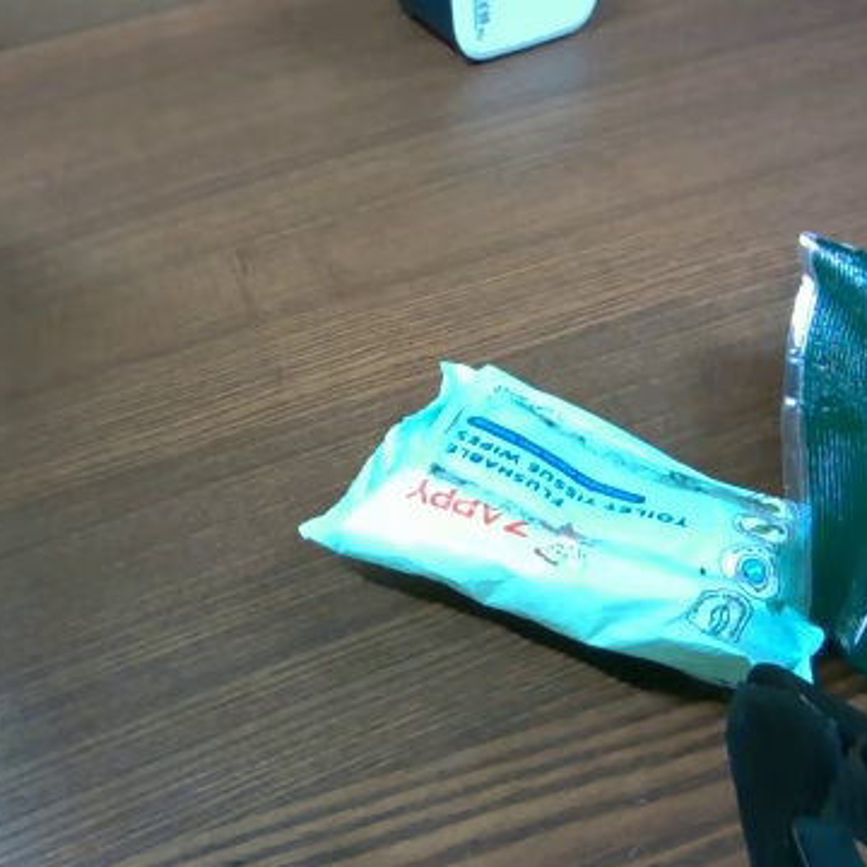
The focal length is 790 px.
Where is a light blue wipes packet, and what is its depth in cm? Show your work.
Pixel: (511, 502)
Opposite edges: (382, 448), (804, 604)
Size in pixels = √((804 − 382)² + (604 − 448)²) = 450 px
True size ≈ 10.4 cm
Distance from the camera = focal length × true size / size in pixels = 790 × 10.4 / 450 = 18.3 cm
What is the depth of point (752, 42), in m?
0.400
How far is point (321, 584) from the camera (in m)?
0.224
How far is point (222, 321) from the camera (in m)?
0.303
